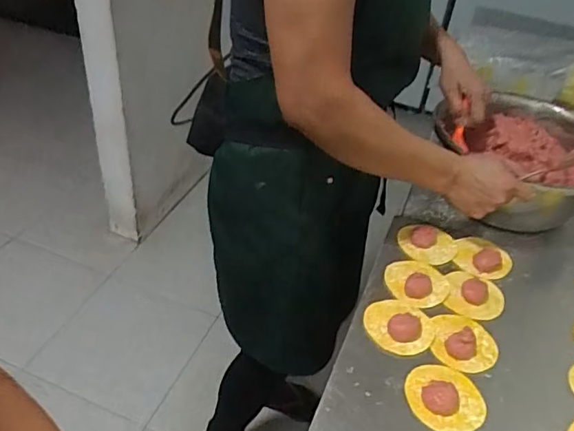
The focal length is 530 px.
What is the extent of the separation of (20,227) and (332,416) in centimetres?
164.2

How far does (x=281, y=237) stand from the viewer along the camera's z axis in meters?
0.81

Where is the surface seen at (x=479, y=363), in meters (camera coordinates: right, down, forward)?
(0.222, 0.171, 0.611)

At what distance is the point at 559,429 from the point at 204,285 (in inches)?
51.67

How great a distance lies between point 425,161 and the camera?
65.6 cm

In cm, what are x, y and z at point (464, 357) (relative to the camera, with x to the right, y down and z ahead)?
(20.5, 16.4, 61.0)

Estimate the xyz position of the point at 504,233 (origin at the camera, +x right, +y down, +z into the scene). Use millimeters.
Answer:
(329, 28, 799)

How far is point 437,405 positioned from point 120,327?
1308mm

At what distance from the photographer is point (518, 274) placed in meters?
0.73

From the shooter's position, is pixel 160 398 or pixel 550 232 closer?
pixel 550 232

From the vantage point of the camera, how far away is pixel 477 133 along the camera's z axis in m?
0.77

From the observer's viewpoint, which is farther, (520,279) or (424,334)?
(520,279)

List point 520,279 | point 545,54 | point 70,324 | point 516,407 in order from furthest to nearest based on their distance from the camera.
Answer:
point 70,324 → point 545,54 → point 520,279 → point 516,407

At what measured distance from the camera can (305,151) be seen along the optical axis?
27.42 inches

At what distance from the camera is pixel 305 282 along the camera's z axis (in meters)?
0.88

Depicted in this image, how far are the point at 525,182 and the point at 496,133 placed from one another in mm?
124

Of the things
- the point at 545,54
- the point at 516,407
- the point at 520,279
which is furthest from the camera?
the point at 545,54

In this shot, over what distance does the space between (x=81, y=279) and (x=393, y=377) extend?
1384 millimetres

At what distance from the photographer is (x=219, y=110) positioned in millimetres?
808

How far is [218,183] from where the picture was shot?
31.29 inches

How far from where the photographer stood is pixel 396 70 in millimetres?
708

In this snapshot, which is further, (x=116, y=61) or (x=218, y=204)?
(x=116, y=61)

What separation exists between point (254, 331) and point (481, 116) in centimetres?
52.2
